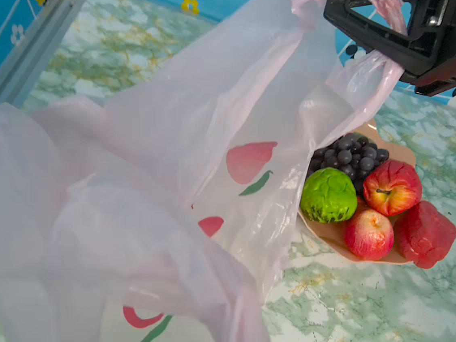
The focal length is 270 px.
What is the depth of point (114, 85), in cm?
43.2
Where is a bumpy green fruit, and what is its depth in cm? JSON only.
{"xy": [328, 195], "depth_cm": 34.2}
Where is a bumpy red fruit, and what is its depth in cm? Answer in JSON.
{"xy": [426, 238], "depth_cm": 33.8}
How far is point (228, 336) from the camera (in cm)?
8.2
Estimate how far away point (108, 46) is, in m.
0.46
